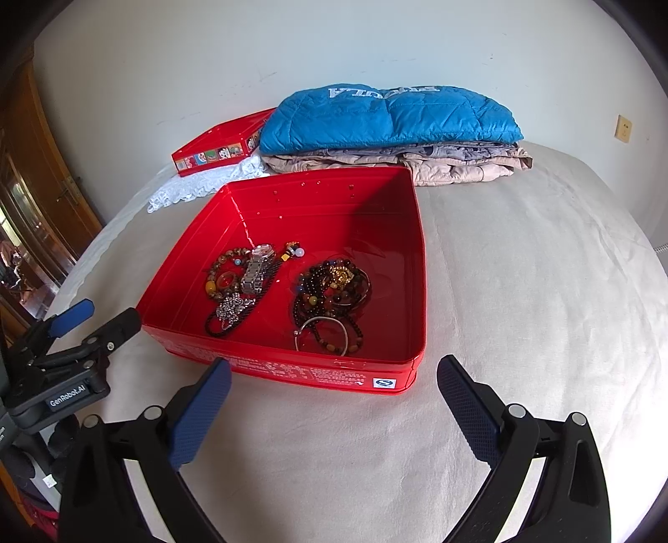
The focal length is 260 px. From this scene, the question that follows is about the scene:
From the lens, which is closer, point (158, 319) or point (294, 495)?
point (294, 495)

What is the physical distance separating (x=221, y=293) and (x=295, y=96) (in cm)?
44.7

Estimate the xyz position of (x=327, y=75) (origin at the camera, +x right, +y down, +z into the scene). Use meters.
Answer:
(-0.017, -0.536, 0.496)

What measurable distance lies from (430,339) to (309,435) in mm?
125

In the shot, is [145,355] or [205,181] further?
[205,181]

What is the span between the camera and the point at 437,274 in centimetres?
24.6

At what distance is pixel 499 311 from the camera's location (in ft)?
0.677

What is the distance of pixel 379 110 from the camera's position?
13.65 inches

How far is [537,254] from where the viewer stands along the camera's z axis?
0.783ft

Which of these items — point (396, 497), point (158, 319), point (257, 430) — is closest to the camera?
point (396, 497)

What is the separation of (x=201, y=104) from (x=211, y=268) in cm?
67.1

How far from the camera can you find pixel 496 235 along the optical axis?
267 millimetres

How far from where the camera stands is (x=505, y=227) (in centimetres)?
27.3

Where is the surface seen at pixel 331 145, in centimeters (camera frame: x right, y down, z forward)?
(-0.4, -22.9, 38.0)

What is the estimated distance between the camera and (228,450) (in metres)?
0.165

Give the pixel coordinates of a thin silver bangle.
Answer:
(321,334)

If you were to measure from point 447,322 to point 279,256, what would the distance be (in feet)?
0.646

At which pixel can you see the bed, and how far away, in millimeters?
(542,292), 207 millimeters

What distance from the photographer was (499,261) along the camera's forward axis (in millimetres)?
242
